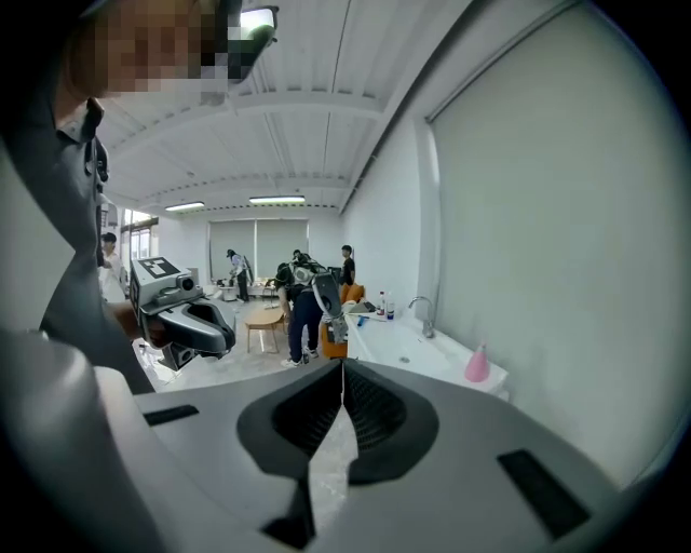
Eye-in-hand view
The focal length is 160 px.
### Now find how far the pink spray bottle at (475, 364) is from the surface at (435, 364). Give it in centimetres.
25

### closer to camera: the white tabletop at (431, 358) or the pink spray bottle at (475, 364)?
pink spray bottle

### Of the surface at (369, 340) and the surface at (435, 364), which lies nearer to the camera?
surface at (435, 364)

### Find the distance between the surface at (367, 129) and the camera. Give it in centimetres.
156

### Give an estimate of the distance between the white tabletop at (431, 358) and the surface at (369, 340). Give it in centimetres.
38

